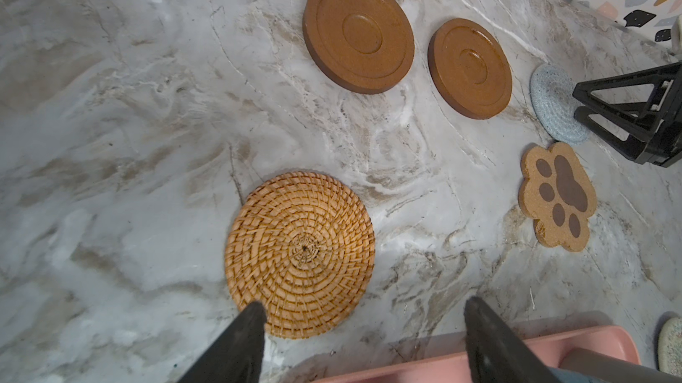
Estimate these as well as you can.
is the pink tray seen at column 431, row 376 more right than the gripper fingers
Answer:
yes
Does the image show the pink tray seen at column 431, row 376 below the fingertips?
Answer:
Yes.
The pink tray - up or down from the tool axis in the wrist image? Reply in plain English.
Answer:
Head down to aim at the pink tray.
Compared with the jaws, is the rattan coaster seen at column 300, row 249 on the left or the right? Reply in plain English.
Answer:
Pretty sure it's left.
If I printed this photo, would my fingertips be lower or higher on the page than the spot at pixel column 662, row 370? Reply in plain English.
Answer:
In the photo, the fingertips appear higher than the spot at pixel column 662, row 370.
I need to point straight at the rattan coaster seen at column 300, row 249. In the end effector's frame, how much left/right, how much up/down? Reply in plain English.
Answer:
Move 4.5 cm left and 5.9 cm down.
